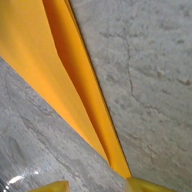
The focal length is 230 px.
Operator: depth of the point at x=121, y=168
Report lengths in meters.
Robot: approximately 0.093 metres
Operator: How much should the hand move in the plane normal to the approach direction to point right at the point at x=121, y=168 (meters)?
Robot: right 0.009 metres, then up 0.009 metres
